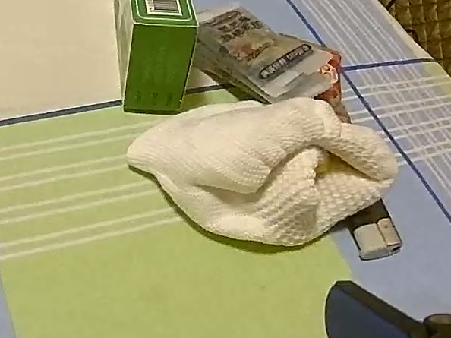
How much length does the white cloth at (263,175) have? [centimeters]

10.9

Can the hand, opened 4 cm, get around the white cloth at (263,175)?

no

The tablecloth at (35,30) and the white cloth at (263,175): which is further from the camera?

tablecloth

